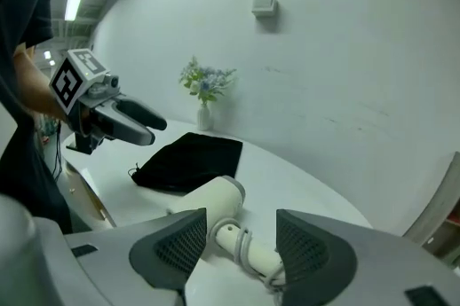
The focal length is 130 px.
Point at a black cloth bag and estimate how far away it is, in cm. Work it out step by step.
Pixel: (187, 163)
Opposite edges: (151, 157), (236, 170)
Apparent span = √((236 − 151)² + (170 − 157)²) = 86 px
Real span ≈ 24.1 cm
Distance from the camera = focal length × real span ÷ apparent span = 130 × 24.1 ÷ 86 = 36.4 cm
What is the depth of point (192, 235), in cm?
8.2
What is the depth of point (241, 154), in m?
0.474
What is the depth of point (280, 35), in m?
0.429
